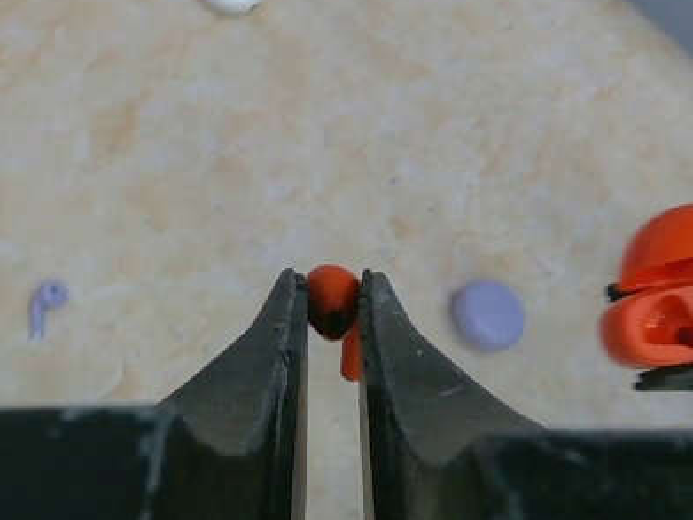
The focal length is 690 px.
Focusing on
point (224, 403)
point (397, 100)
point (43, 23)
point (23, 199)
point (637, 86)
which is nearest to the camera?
point (224, 403)

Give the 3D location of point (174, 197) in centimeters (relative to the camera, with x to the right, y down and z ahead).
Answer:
(-11.3, -4.1, 44.9)

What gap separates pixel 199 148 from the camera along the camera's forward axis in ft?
1.55

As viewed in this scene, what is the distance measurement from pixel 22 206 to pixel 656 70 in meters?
0.59

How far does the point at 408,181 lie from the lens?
51.7 cm

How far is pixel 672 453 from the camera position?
1.34 inches

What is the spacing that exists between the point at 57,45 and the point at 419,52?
29.1 cm

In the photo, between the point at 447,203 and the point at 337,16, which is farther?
the point at 337,16

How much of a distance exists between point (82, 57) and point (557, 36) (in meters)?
0.44

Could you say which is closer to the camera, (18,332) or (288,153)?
(18,332)

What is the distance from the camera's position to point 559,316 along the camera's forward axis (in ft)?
1.66

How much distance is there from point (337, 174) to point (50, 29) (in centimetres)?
23.0

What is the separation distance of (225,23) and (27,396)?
313mm

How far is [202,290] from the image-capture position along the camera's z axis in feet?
1.41

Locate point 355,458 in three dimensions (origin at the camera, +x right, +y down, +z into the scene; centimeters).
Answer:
(0.5, 11.5, 41.4)

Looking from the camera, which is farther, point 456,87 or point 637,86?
point 637,86

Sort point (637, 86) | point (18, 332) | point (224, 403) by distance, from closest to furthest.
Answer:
point (224, 403)
point (18, 332)
point (637, 86)

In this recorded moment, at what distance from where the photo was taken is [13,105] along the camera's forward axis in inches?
17.38

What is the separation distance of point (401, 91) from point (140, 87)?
0.677 feet

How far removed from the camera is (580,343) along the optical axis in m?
0.50

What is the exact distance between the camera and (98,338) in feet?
1.30

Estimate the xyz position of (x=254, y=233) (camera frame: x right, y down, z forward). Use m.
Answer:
(-0.061, -0.018, 0.457)

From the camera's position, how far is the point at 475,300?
0.47 meters
